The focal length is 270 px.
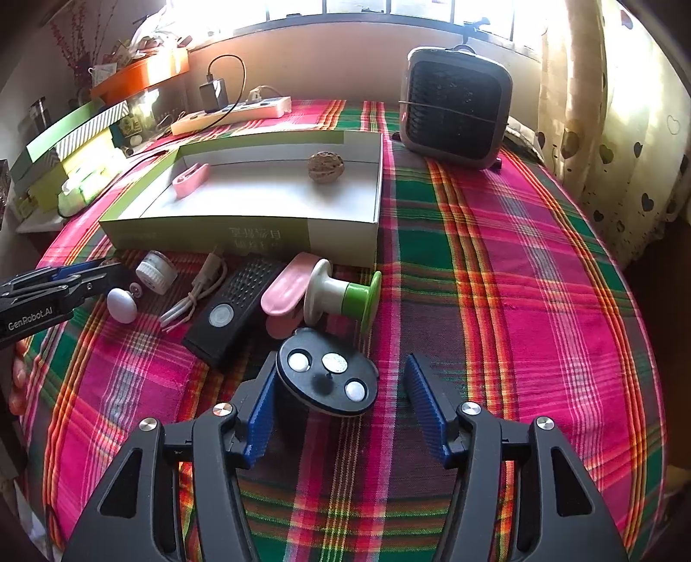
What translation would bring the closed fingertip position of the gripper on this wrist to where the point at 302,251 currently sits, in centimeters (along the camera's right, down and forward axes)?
(-2.5, -5.9, 2.5)

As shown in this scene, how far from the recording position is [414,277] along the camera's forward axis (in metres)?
0.158

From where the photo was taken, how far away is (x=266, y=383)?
0.303 ft

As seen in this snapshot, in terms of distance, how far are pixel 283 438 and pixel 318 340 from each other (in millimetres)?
48

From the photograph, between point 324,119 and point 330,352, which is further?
point 324,119

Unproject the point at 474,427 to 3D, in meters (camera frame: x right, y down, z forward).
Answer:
(0.040, 0.042, 0.066)

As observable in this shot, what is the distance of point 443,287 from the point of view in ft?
0.502

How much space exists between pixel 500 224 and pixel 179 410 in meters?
0.261

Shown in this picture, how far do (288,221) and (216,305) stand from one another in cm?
5.9

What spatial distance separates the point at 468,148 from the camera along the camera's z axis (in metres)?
0.226

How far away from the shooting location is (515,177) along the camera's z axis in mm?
256

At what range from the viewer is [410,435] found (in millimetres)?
104

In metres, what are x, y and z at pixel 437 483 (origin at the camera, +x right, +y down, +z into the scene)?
(0.041, 0.084, 0.088)

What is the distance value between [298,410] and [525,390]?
119mm

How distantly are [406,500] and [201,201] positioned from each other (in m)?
0.271

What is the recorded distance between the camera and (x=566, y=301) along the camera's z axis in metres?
0.144

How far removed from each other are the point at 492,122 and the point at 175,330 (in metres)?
0.317

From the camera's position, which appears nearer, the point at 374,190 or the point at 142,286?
the point at 142,286

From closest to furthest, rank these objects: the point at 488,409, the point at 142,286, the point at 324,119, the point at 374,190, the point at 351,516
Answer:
the point at 351,516
the point at 488,409
the point at 142,286
the point at 374,190
the point at 324,119

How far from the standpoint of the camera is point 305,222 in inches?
5.42

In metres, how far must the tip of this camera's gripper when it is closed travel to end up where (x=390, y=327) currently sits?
0.030

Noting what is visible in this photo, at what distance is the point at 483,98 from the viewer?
18.0 cm

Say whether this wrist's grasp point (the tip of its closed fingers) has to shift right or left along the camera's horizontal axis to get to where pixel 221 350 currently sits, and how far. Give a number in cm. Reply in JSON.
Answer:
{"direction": "left", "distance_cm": 5.5}

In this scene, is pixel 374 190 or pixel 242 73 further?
pixel 242 73

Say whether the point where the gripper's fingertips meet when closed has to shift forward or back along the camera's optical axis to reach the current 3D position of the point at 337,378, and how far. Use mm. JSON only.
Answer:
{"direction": "back", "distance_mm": 28}

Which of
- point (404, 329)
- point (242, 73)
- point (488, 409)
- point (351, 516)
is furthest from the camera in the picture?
point (242, 73)

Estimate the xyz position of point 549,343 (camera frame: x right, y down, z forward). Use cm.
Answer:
(12.8, 3.3, 12.6)
